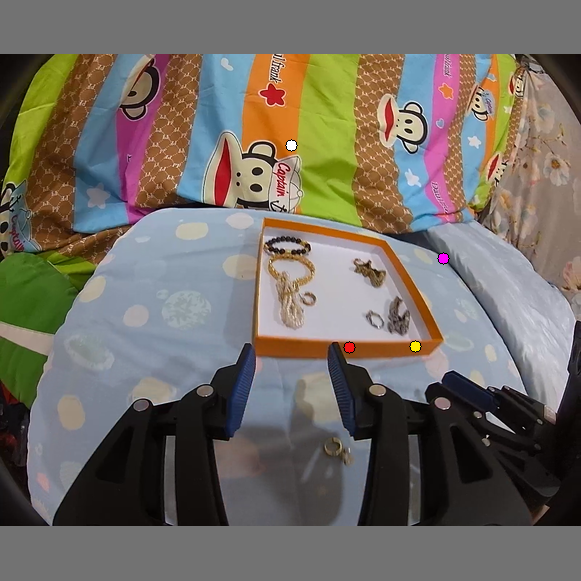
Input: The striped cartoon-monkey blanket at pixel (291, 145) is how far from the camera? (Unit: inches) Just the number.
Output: 16.3
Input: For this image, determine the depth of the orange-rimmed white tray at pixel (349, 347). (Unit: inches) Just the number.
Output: 7.4
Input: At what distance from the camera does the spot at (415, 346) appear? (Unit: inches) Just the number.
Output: 8.1
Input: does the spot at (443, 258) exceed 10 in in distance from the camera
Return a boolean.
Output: True
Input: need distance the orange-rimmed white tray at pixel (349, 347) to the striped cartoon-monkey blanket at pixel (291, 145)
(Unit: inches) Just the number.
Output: 17.1
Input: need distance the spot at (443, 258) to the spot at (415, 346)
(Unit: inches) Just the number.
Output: 14.6
